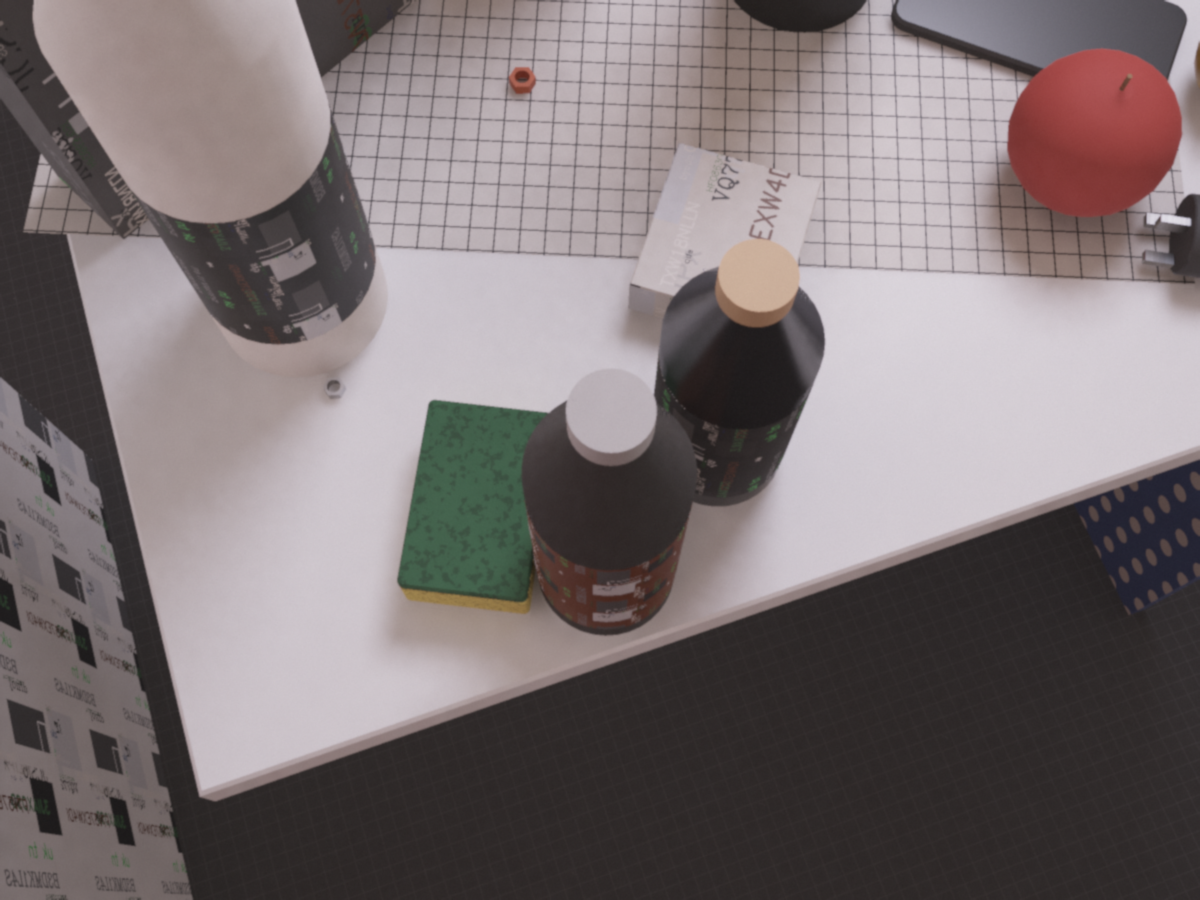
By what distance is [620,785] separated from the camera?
1329 mm

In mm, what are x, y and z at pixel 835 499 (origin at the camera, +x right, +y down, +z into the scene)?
(116, 24, 632)

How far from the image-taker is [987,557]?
1.41 m

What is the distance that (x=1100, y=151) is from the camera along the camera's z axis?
0.62 meters

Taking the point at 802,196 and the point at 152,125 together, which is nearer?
the point at 152,125

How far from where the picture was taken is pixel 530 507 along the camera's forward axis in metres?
0.48

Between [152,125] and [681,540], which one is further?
[681,540]

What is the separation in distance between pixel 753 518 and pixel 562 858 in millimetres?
783

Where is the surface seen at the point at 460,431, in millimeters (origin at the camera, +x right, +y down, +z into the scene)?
(-66, -9, 610)

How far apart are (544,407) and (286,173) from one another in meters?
0.20

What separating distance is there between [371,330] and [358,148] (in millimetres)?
114

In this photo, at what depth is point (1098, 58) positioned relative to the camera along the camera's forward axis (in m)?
0.63

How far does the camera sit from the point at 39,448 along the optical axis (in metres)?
1.27

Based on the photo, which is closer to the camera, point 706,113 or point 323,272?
point 323,272

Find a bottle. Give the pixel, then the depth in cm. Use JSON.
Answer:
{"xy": [608, 503], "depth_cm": 45.4}

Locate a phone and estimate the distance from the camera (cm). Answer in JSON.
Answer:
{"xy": [1046, 29], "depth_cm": 71.6}

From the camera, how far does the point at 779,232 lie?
2.133 feet

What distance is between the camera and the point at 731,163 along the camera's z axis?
66.4cm

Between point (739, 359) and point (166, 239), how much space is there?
0.804ft
